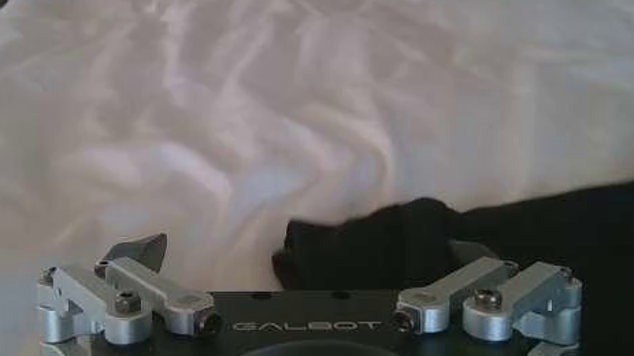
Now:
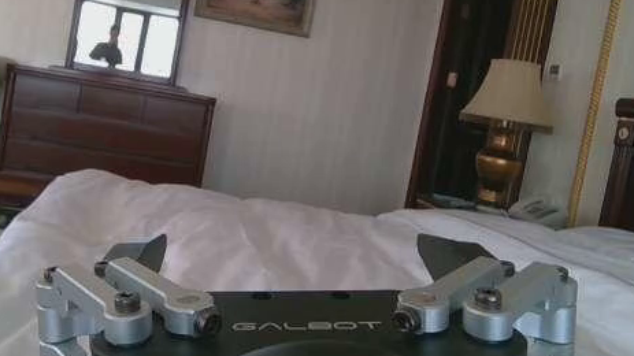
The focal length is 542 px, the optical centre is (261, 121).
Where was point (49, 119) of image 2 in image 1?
out of view
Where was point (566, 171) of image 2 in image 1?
out of view
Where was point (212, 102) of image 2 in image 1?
out of view
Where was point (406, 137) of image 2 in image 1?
out of view
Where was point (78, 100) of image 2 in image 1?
out of view
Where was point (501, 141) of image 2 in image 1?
out of view
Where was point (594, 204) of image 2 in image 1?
out of view
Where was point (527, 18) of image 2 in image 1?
out of view
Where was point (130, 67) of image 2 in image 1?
out of view
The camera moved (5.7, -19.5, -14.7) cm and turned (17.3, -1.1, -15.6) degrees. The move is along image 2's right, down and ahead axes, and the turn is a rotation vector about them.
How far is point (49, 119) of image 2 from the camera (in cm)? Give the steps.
Same point in image 1: out of view, so can't triangulate
Estimated depth ≈ 299.1 cm
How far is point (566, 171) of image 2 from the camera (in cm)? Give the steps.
Same point in image 1: out of view, so can't triangulate
Estimated depth ≈ 250.7 cm
